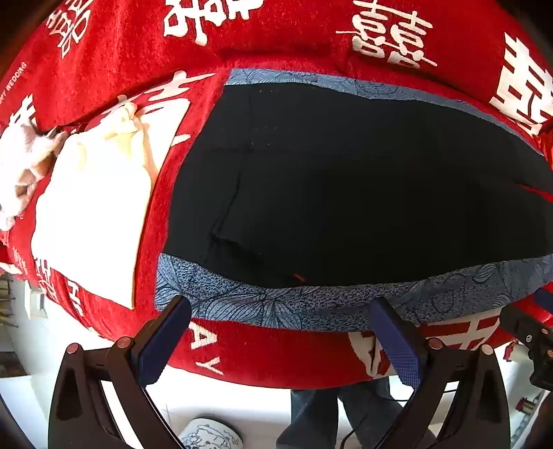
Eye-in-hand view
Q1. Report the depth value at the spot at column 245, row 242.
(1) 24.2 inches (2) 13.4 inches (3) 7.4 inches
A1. 3

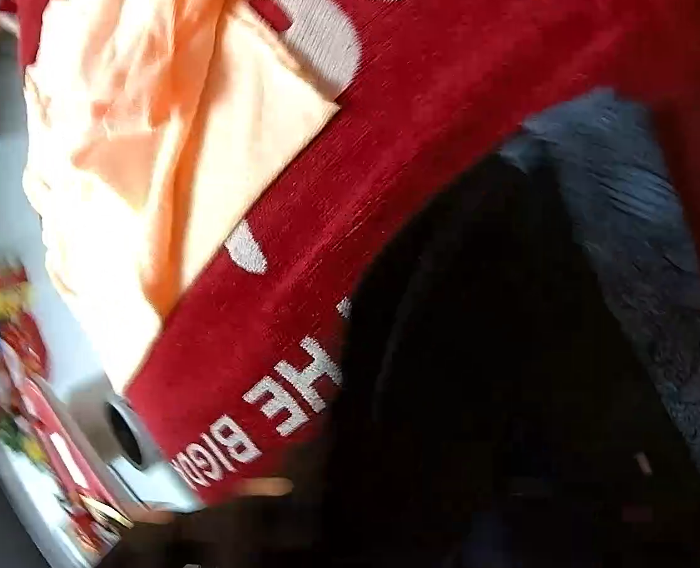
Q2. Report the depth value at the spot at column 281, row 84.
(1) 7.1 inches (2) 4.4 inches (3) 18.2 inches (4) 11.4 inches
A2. 1

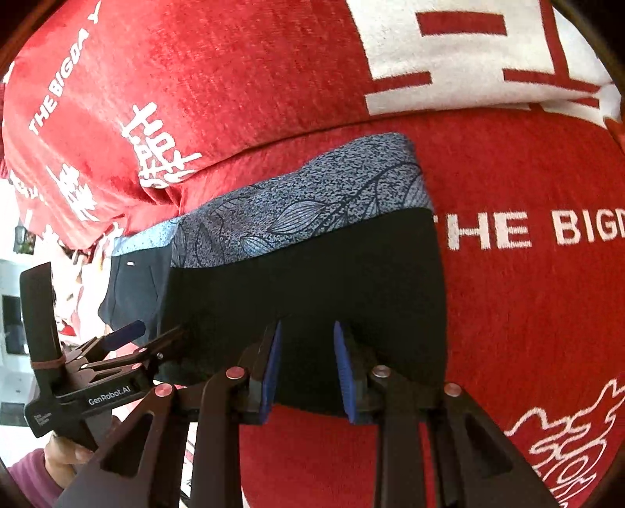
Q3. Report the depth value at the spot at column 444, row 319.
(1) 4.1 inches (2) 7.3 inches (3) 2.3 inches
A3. 1

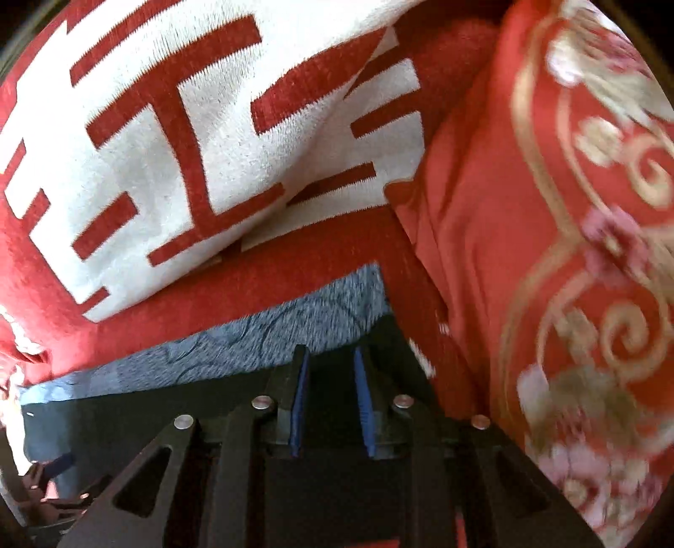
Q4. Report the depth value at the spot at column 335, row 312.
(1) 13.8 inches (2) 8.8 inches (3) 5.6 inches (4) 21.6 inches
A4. 3

